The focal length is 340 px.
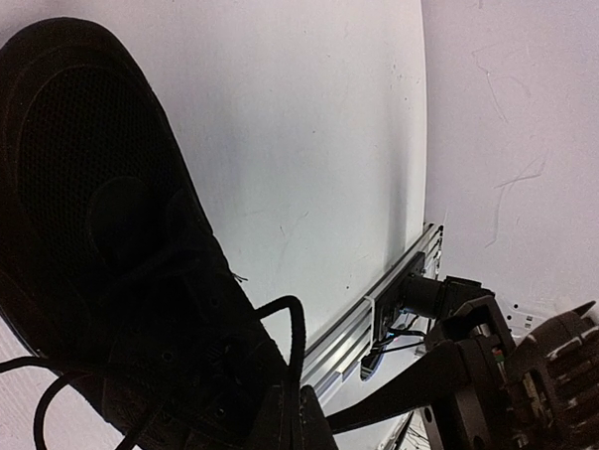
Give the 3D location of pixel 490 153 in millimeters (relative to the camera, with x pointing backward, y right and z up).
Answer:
(-542, 349, 130)

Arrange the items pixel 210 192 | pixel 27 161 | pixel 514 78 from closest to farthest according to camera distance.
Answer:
pixel 27 161, pixel 210 192, pixel 514 78

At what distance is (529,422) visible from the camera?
97 millimetres

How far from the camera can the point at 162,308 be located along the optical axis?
109 millimetres

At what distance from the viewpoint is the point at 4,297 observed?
0.287ft

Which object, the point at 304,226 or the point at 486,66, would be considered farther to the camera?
the point at 486,66

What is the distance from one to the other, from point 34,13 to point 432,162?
633 mm

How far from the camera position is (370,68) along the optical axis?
363 millimetres

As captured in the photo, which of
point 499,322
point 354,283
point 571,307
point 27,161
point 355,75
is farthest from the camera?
point 571,307

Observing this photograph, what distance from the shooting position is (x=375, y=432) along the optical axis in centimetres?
62.3

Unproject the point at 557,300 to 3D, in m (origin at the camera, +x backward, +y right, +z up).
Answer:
(-0.535, 0.524, -0.152)

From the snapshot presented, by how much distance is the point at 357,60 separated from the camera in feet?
1.103

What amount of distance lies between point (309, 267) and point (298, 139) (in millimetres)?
123

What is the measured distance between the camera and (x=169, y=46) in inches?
6.56

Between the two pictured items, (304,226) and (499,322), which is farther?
(304,226)

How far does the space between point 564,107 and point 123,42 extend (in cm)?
63.1

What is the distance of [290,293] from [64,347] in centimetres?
22.2

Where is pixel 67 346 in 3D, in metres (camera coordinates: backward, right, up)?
(-0.097, -0.084, -0.044)

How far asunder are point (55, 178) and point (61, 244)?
2.1 cm

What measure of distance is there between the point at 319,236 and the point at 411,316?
1.087 feet

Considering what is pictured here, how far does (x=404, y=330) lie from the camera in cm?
49.9

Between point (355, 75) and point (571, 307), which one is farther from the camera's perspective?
point (571, 307)

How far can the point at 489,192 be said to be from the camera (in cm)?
56.5
